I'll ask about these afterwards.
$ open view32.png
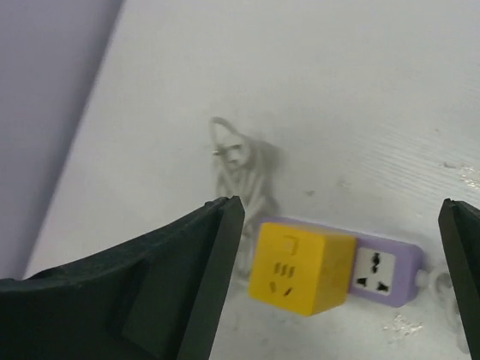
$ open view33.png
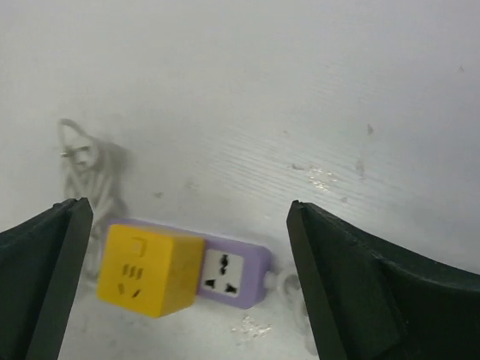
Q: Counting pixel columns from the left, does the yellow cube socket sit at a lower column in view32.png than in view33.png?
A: No
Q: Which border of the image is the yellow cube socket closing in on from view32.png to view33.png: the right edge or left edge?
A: Left edge
